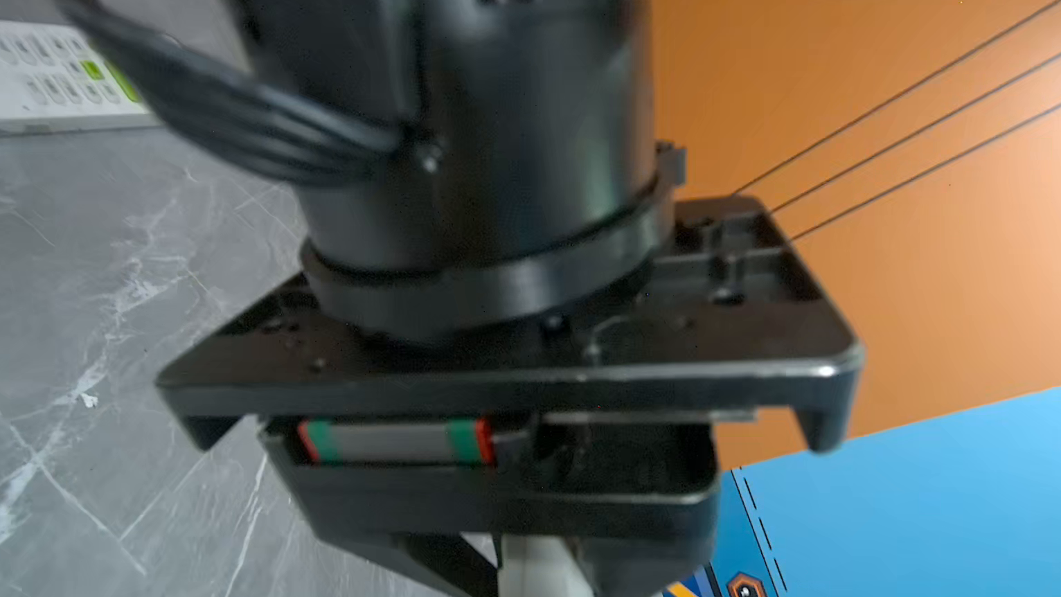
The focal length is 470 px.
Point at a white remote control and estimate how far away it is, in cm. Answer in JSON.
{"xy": [12, 77], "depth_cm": 25.6}
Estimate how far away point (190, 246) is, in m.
0.313
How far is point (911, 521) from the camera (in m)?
0.459
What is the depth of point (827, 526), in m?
0.501
